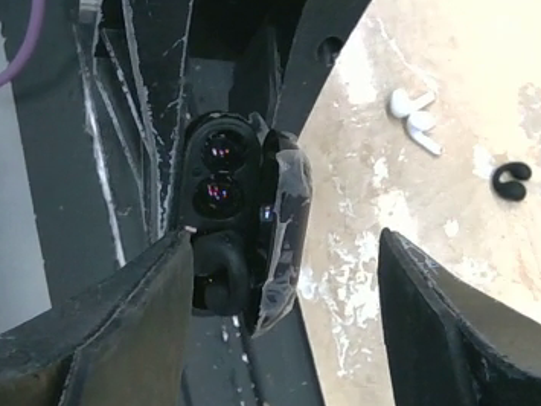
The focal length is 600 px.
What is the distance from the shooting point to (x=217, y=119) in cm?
17.9

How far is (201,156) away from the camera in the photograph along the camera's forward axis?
7.17 inches

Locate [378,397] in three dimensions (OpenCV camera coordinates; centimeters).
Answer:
(6.8, 12.1, 37.8)

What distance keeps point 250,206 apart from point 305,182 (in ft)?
0.081

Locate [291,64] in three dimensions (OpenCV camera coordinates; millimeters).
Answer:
(6, -41, 178)

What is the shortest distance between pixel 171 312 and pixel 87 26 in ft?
1.071

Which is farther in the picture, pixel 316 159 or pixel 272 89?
pixel 316 159

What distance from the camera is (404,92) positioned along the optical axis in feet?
1.283

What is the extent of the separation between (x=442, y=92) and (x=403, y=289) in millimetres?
309

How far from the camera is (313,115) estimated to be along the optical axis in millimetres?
394

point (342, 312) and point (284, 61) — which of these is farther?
point (342, 312)

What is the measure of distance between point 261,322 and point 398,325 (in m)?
0.073

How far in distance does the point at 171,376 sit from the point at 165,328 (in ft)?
0.040

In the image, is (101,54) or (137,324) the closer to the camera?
(137,324)

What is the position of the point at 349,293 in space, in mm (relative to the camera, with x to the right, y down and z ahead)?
(51, 57, 384)

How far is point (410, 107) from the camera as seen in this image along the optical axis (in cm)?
38.4

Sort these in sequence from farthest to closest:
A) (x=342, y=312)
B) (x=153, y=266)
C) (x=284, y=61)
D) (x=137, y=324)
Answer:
(x=342, y=312)
(x=284, y=61)
(x=153, y=266)
(x=137, y=324)

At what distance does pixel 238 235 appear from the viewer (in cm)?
19.1

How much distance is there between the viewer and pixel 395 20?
0.399 meters

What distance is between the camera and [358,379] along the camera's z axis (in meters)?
0.380

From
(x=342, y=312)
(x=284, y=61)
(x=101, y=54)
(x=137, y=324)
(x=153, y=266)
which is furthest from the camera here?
(x=342, y=312)

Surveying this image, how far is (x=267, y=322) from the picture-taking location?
18.4cm

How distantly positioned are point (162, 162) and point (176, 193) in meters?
0.011
